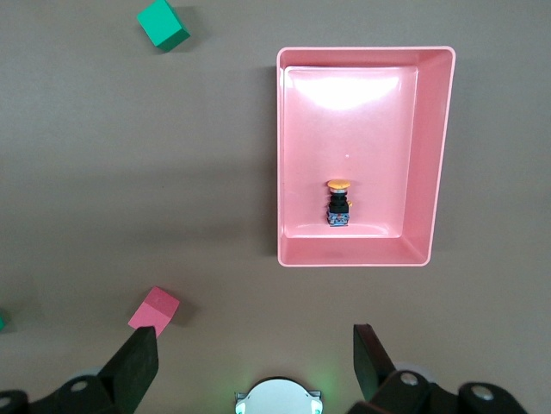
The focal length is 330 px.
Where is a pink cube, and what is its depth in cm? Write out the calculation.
Location: (156, 310)
Edges: (141, 304), (168, 322)
Span in pixels = √((168 - 141)² + (322 - 304)²) = 32 px
True span ≈ 5.8 cm
Distance = focal length × true span / span in pixels = 330 × 5.8 / 32 = 59.8 cm
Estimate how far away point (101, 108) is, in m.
0.56
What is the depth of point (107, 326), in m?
0.68
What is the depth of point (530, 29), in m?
0.52
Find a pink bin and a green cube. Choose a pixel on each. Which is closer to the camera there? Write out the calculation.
Pink bin: pixel (362, 111), depth ≈ 55.9 cm
Green cube: pixel (167, 32), depth ≈ 48.5 cm
Compare the depths: 48.5 < 55.9
Closer to the camera: green cube
